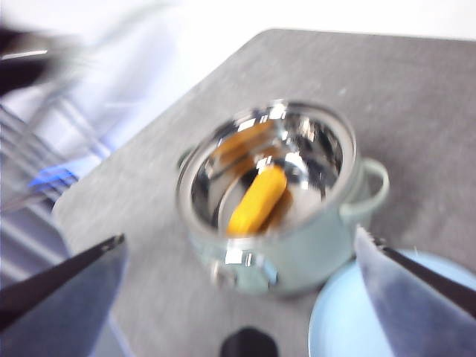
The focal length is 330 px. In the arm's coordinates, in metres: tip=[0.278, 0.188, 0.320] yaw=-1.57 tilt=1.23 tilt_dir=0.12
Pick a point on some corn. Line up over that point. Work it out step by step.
Corn: pixel (256, 199)
Spot straight below the gripper: below the picture
Gap right in the picture ≈ -0.050 m
Gap up in the picture ≈ 0.232 m
Picture right, in the arm's axes = (cos(yaw), sin(yaw)) = (cos(-1.57), sin(-1.57)) = (0.001, -1.000)
Picture up, in the arm's axes = (-sin(yaw), cos(yaw)) = (1.000, 0.001)
Move = gap right · picture right + gap up · picture up = -0.050 · (0.001, -1.000) + 0.232 · (1.000, 0.001) = (0.232, 0.050) m
Goal = tip + move = (0.278, 0.188) + (0.232, 0.050) = (0.510, 0.238) m
Distance to move = √(0.232² + 0.050²) = 0.237 m
Already lined up (within 0.02 m)? 0.237 ≥ 0.02, so no
